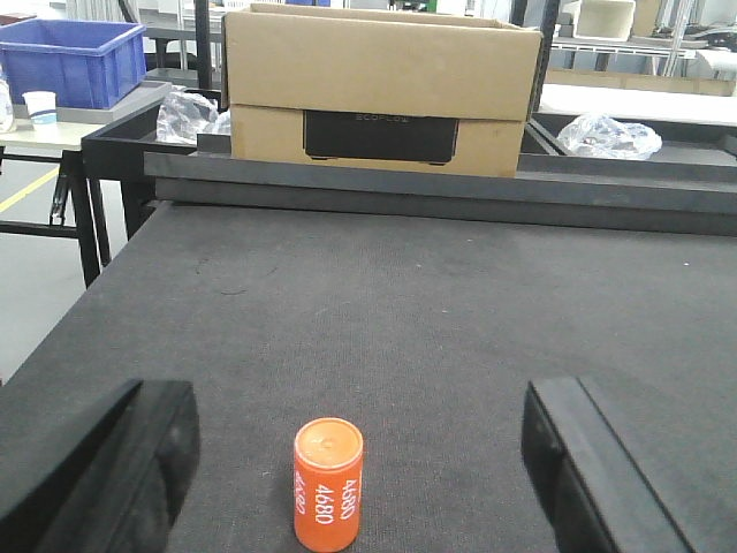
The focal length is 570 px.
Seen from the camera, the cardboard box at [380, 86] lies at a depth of 841 mm.
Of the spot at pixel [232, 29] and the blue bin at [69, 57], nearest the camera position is the spot at pixel [232, 29].
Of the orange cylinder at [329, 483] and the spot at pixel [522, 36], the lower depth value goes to the orange cylinder at [329, 483].
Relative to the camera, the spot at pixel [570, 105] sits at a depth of 2077 mm.
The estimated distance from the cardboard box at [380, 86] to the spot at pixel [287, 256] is 289 mm.
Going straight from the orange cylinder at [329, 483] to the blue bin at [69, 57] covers 1314 mm.
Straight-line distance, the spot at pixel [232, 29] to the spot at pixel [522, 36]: 413 mm.
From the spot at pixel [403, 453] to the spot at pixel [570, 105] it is 1903 mm.
